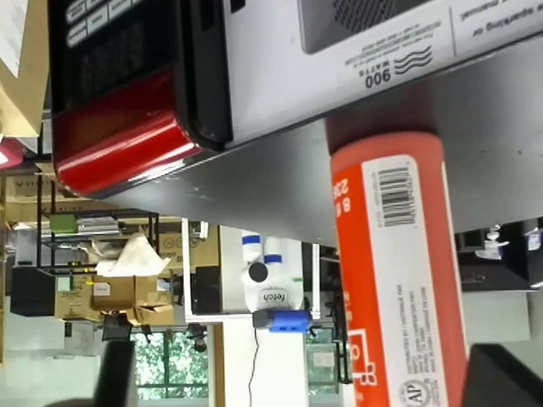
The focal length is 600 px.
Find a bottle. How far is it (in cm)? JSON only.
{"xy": [386, 170], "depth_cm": 26.0}
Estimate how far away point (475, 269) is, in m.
2.01
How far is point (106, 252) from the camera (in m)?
3.28
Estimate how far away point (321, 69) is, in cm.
24.8
